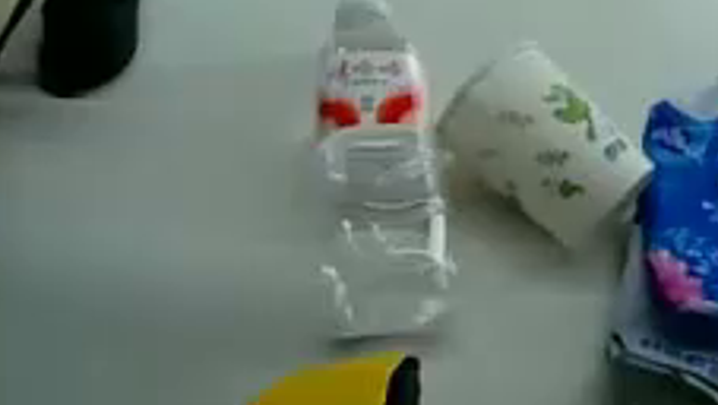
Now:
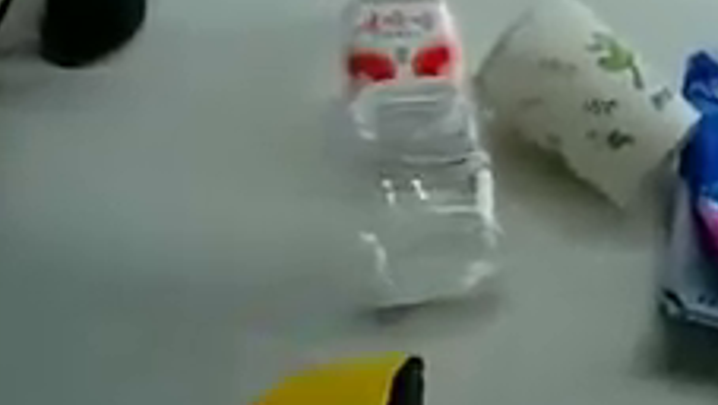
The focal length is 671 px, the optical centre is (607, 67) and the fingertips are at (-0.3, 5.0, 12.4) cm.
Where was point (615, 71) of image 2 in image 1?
[570, 122]
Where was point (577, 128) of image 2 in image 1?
[531, 176]
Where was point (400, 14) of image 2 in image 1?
[368, 62]
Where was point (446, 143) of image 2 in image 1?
[406, 188]
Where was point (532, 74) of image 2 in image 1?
[489, 125]
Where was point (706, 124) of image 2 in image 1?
[661, 174]
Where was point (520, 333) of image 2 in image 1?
[472, 369]
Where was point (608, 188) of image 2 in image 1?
[561, 234]
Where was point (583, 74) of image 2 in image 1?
[538, 126]
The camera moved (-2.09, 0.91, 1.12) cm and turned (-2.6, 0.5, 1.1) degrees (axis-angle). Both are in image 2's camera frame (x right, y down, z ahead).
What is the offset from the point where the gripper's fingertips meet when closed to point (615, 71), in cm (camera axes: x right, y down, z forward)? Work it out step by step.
In image 1: (570, 122)
Lens distortion: small
Corrected for the turn = (570, 122) rotated by (2.6, -0.5, -1.1) degrees = (565, 92)
Disparity in x = 565 - 615 = -50 px
Pixels from centre = 565 - 607 = -42 px
Depth = (focal length × move right - pixels from centre × move ahead) / disparity = (671 × (-2.09) - (-42) × 1.12) / (-50) = (-1402.39 - (-47.04)) / (-50) = -1355.35 / (-50) = 27.1 cm
Right of the camera = (x - centre x) × depth / focal length = (615 - 607) × 27.1 / 671 = 0.3 cm
Down from the camera = (y - centre y) × depth / focal length = (71 - 67) × 27.1 / 671 = 0.2 cm
Offset = (right, down, depth) - fingertips = (0.3, 0.2, 27.1) - (-0.3, 5.0, 12.4) = (0.6, -4.8, 14.7) cm
Is that point where the fingertips would close? no
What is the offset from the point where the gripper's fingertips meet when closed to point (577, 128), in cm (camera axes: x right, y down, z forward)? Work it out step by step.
In image 1: (531, 176)
Lens distortion: small
Corrected for the turn = (531, 176) rotated by (2.6, -0.5, -1.1) degrees = (527, 147)
Disparity in x = 527 - 577 = -50 px
Pixels from centre = 527 - 607 = -80 px
Depth = (focal length × move right - pixels from centre × move ahead) / disparity = (671 × (-2.09) - (-80) × 1.12) / (-50) = (-1402.39 - (-89.6)) / (-50) = -1312.79 / (-50) = 26.3 cm
Right of the camera = (x - centre x) × depth / focal length = (577 - 607) × 26.3 / 671 = -1.2 cm
Down from the camera = (y - centre y) × depth / focal length = (128 - 67) × 26.3 / 671 = 2.4 cm
Offset = (right, down, depth) - fingertips = (-1.2, 2.4, 26.3) - (-0.3, 5.0, 12.4) = (-0.9, -2.6, 13.9) cm
Is that point where the fingertips would close? no
